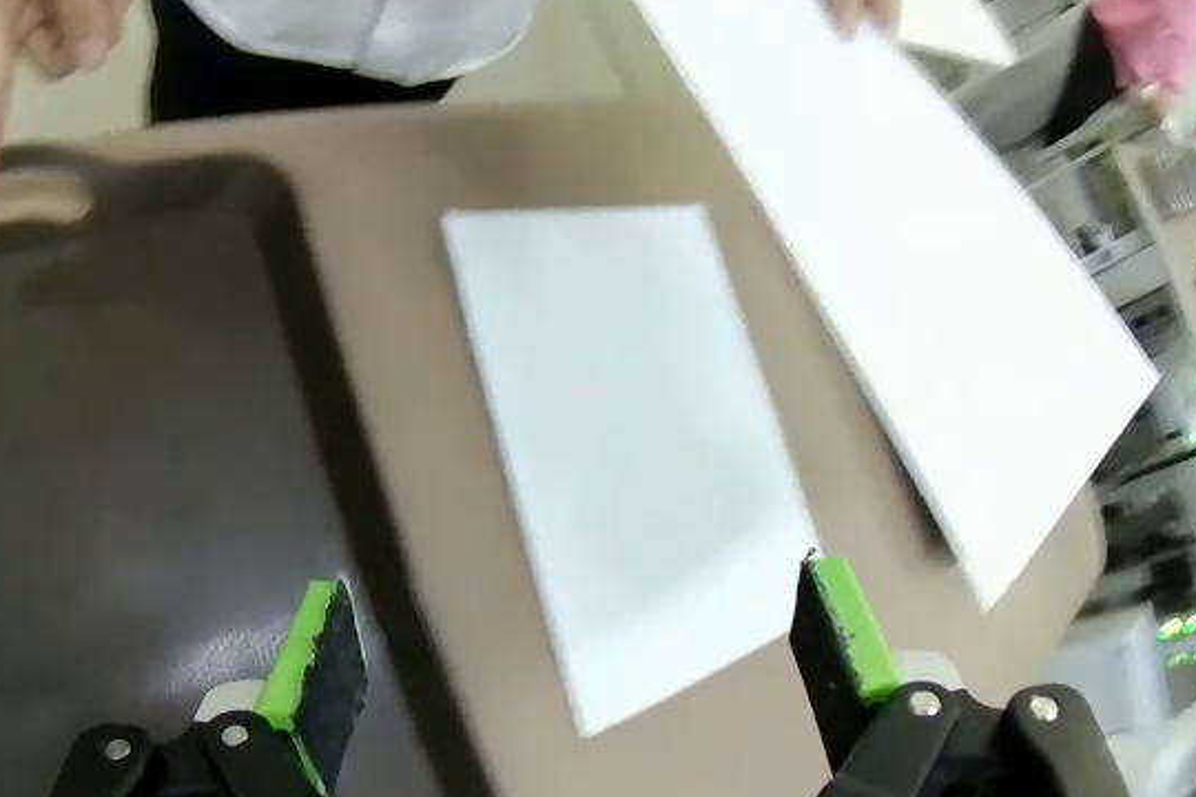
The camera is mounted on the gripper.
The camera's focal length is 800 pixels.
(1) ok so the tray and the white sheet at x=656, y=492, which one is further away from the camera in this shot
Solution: the white sheet
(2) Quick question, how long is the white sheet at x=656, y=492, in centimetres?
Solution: 29.9 centimeters
